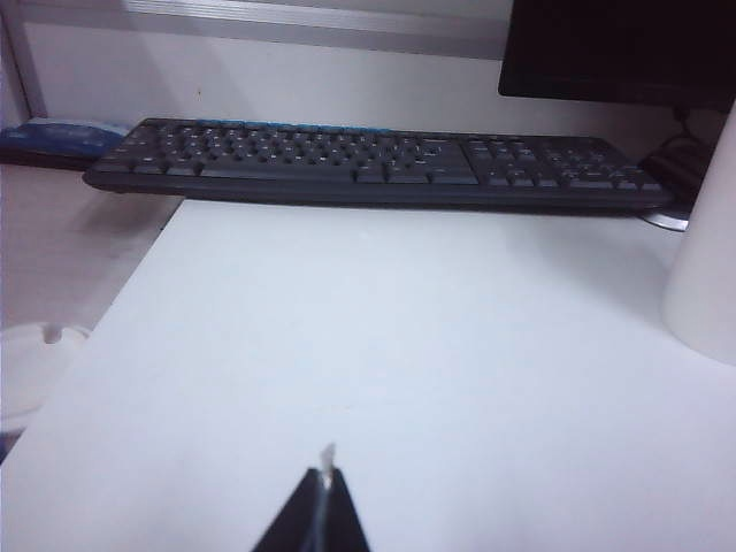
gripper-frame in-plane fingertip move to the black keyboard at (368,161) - 0.1 inches left / 1.6 inches down
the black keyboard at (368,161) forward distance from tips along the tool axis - 13.5 inches
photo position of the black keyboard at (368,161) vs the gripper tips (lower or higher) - higher
